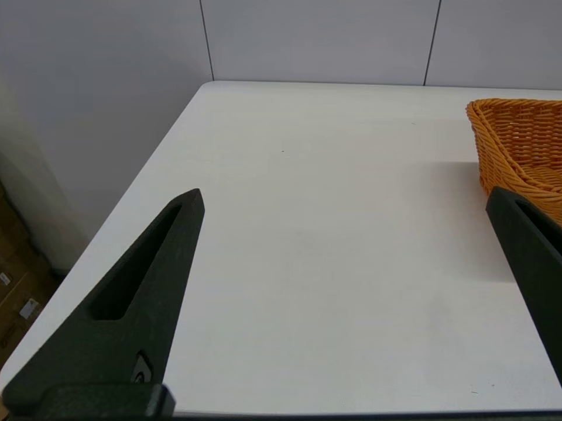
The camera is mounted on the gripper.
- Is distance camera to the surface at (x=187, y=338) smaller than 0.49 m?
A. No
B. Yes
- B
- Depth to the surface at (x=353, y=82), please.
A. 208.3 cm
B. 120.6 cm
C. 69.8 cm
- C
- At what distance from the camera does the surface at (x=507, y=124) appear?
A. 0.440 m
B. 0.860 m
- A
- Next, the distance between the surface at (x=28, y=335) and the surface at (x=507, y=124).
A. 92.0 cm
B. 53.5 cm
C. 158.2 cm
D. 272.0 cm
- B
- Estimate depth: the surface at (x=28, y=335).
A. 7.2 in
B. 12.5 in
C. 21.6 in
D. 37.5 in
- B
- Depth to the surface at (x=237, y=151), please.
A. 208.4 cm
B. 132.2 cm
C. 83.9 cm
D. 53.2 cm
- D
